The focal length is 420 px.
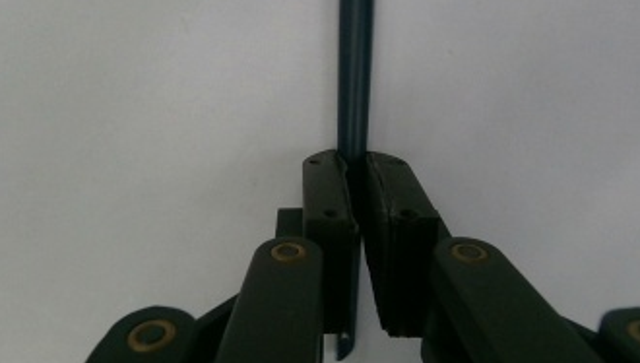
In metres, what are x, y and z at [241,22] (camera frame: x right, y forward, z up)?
(-0.019, 0.101, 0.038)

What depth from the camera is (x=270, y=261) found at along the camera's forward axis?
67 millimetres

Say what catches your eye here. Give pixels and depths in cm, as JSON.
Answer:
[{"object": "thin dark pencil-like stick", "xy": [355, 43], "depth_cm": 9.8}]

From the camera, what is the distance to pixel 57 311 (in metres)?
0.114

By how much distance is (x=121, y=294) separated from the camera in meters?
0.113

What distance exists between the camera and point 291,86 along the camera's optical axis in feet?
0.339

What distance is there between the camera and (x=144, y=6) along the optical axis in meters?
0.100

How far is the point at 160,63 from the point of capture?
0.102 m

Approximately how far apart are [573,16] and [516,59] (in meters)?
0.016

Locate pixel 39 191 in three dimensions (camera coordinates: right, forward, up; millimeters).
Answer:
(-74, 108, -3)

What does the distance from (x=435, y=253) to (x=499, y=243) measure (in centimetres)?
5.0

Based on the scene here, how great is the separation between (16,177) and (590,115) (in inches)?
5.80

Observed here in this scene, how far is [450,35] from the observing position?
0.102 metres

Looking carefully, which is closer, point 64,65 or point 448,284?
point 448,284

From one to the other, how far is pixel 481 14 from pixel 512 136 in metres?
0.031

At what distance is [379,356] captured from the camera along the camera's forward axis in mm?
117

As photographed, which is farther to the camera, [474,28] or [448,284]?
[474,28]
